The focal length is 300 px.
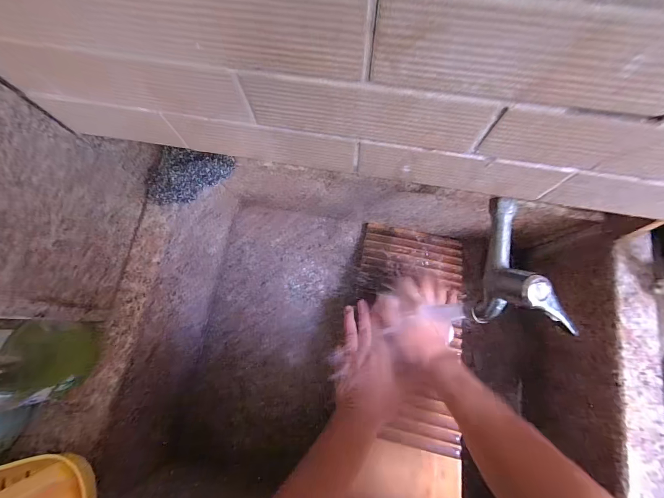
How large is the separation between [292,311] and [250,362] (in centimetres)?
11.4

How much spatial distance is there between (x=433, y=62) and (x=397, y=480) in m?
0.452

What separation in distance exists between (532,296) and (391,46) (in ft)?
0.697

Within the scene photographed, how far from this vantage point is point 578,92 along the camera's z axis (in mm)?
145

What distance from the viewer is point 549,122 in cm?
16.6

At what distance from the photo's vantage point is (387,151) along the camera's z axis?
0.221 metres

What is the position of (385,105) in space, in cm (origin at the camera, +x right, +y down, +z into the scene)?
(3.1, -8.4, 17.5)

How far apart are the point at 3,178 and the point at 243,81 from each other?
0.708ft

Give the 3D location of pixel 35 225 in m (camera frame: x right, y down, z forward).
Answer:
(-0.257, -0.020, 0.259)

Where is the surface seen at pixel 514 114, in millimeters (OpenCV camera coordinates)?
(100, -74, 165)

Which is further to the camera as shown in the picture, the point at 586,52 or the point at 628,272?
the point at 628,272

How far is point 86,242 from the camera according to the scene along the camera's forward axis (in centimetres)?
31.3

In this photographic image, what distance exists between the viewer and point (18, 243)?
250 mm

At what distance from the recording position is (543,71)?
0.139 m

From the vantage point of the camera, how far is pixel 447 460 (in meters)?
0.403

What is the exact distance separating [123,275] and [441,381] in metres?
0.405

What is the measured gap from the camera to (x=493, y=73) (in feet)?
0.471

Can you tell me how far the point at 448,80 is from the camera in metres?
0.152

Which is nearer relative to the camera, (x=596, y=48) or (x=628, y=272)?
(x=596, y=48)

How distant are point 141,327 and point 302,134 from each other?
1.039ft

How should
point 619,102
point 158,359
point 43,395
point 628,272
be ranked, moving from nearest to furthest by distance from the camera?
point 619,102, point 43,395, point 628,272, point 158,359

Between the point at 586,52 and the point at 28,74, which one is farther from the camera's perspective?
the point at 28,74

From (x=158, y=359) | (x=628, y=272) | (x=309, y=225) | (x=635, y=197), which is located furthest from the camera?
(x=309, y=225)
